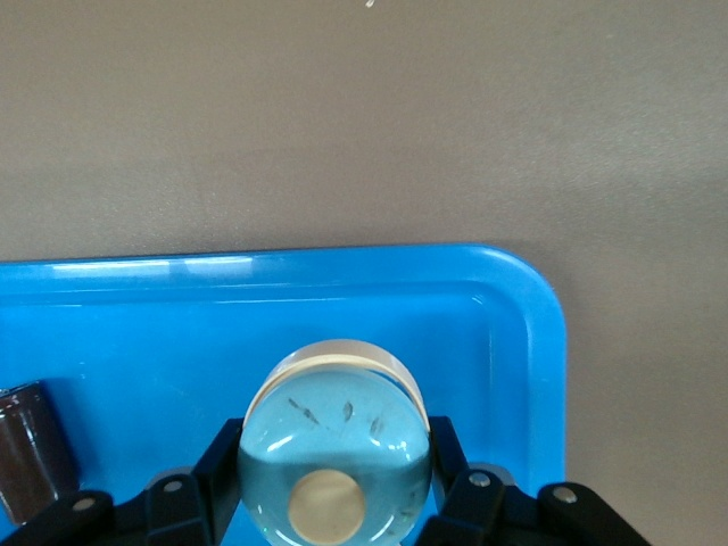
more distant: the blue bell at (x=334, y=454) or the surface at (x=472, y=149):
the surface at (x=472, y=149)
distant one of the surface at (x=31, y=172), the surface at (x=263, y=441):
the surface at (x=31, y=172)
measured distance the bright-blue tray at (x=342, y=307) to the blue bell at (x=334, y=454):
9.3 centimeters
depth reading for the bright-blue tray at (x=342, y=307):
20.2 centimeters
